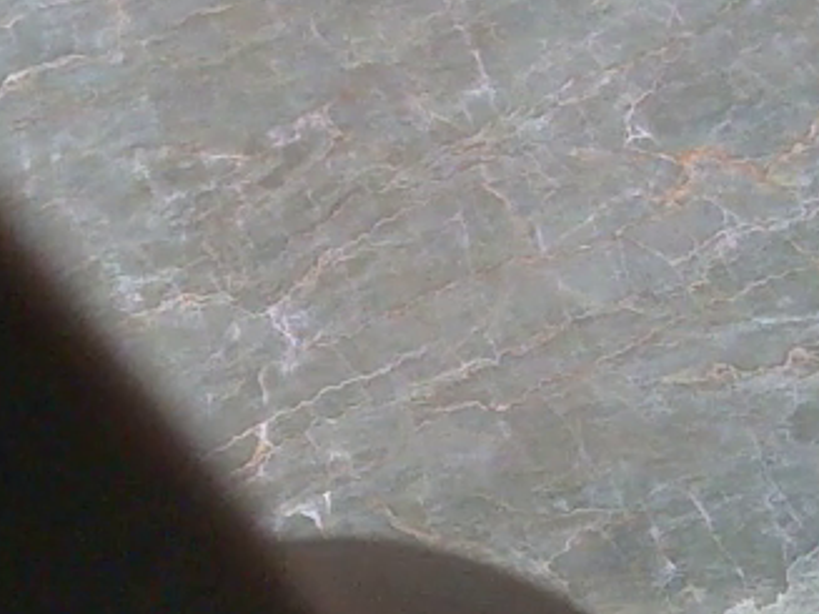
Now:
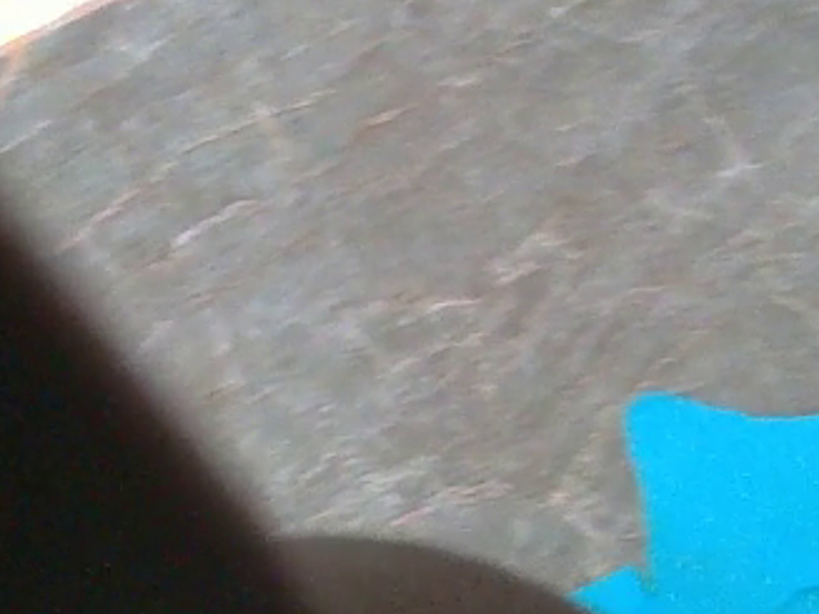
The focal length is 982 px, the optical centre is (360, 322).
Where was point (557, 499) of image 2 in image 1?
[270, 312]
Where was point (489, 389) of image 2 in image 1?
[240, 224]
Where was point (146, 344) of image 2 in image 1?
out of view
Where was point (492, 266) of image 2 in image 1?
[269, 133]
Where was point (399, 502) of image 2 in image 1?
[140, 300]
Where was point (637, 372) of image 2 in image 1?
[361, 226]
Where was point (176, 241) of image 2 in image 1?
[9, 77]
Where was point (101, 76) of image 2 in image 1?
out of view
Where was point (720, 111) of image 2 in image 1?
[480, 47]
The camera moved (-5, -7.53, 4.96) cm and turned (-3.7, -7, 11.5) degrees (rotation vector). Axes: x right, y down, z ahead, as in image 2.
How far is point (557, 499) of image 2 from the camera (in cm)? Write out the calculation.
In image 1: (270, 312)
Lens distortion: small
Corrected for the turn = (270, 312) rotated by (3.7, 7, -11.5) degrees = (383, 255)
Disparity in y = 255 - 499 = -244 px
Pixels from centre = 255 - 322 = -67 px
Depth = (focal length × move down - pixels from centre × move ahead) / disparity = (982 × (-7.53) - (-67) × 4.96) / (-244) = (-7394.46 - (-332.32)) / (-244) = -7062.14 / (-244) = 28.9 cm
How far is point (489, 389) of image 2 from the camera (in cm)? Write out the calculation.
In image 1: (240, 224)
Lens distortion: small
Corrected for the turn = (240, 224) rotated by (3.7, 7, -11.5) degrees = (336, 175)
Disparity in y = 175 - 389 = -214 px
Pixels from centre = 175 - 322 = -147 px
Depth = (focal length × move down - pixels from centre × move ahead) / disparity = (982 × (-7.53) - (-147) × 4.96) / (-214) = (-7394.46 - (-729.12)) / (-214) = -6665.34 / (-214) = 31.1 cm
